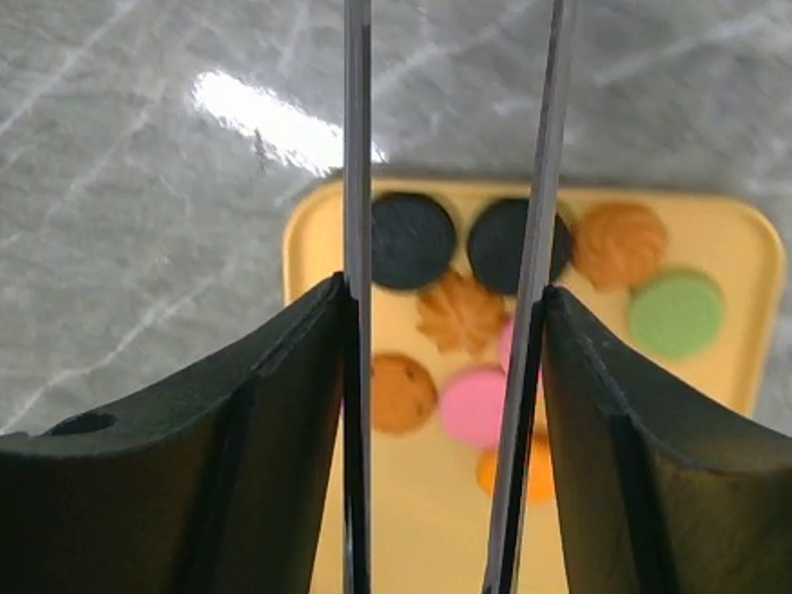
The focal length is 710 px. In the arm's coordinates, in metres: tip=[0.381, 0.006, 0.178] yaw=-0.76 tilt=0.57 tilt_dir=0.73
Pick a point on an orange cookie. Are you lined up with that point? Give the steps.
Orange cookie: pixel (401, 383)
Spot straight below the gripper: (445, 139)
Offset right in the image ≈ -0.021 m
Offset up in the image ≈ -0.117 m
Image right, in the arm's axes = (cos(yaw), sin(yaw)) = (cos(-0.76), sin(-0.76)) = (0.725, -0.689)
Image up, in the arm's axes = (-sin(yaw), cos(yaw)) = (0.689, 0.725)
Move = offset right · image right + offset up · image up = -0.021 · (0.725, -0.689) + (-0.117) · (0.689, 0.725) = (-0.096, -0.070) m
Target = tip + move = (0.381, 0.006) + (-0.096, -0.070) = (0.285, -0.064) m
Distance to move = √((-0.096)² + (-0.070)²) = 0.119 m
Lined up (within 0.02 m)? 0.119 ≥ 0.02, so no
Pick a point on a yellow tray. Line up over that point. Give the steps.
Yellow tray: pixel (430, 504)
Spot straight below the gripper: (445, 139)
Offset right in the image ≈ -0.009 m
Offset up in the image ≈ -0.195 m
Image right, in the arm's axes = (cos(yaw), sin(yaw)) = (cos(-0.76), sin(-0.76)) = (0.725, -0.689)
Image up, in the arm's axes = (-sin(yaw), cos(yaw)) = (0.689, 0.725)
Move = offset right · image right + offset up · image up = -0.009 · (0.725, -0.689) + (-0.195) · (0.689, 0.725) = (-0.141, -0.135) m
Target = tip + move = (0.381, 0.006) + (-0.141, -0.135) = (0.240, -0.129) m
Distance to move = √((-0.141)² + (-0.135)²) = 0.195 m
Already lined up (within 0.02 m)? 0.195 ≥ 0.02, so no
